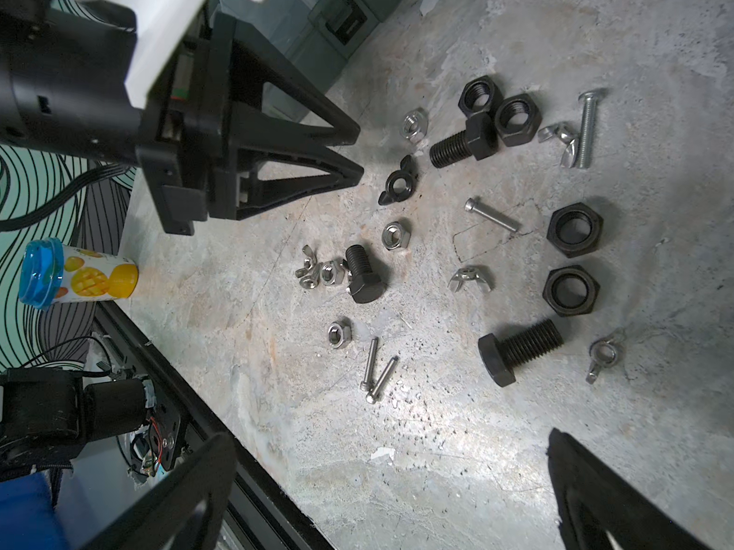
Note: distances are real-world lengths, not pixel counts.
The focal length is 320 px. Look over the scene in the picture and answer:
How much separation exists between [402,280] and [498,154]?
10.1 centimetres

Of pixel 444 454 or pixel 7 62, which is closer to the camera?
pixel 7 62

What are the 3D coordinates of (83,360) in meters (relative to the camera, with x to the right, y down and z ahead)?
(-0.566, 0.159, 0.661)

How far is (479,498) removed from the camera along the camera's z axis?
7.24 inches

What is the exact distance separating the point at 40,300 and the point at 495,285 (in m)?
0.60

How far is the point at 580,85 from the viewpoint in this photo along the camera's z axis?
17.2 cm

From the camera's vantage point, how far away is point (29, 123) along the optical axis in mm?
140

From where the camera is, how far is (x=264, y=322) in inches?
12.82

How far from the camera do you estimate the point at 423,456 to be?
0.21m

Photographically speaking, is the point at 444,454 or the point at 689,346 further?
the point at 444,454

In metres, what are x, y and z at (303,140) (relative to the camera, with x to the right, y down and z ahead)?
(-0.034, -0.068, 0.172)

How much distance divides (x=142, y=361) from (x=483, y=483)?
19.20 inches

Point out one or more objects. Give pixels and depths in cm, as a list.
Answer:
- nuts [394, 233]: 23.8 cm

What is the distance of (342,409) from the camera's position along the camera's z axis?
0.25 metres

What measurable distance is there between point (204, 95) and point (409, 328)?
0.17 meters

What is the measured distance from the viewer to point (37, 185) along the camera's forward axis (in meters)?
0.56

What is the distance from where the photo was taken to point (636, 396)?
0.15 meters

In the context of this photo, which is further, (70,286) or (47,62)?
(70,286)
